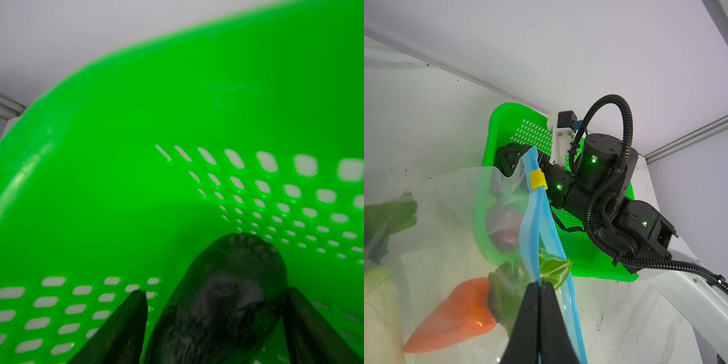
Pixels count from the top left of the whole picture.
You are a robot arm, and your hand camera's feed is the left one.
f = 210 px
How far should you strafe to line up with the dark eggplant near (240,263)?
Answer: My estimate is 1.2cm right.
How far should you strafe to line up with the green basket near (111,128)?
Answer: My estimate is 2.7cm left.
